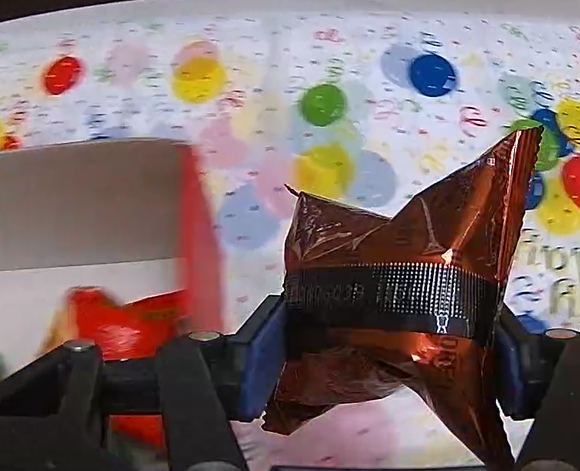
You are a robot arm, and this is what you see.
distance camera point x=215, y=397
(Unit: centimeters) about 8.5 cm
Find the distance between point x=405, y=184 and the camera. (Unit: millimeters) about 385 mm
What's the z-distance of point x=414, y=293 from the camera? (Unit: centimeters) about 12.2 cm
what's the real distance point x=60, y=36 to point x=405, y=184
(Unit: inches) about 13.6 in
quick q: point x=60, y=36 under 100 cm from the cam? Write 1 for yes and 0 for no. 1
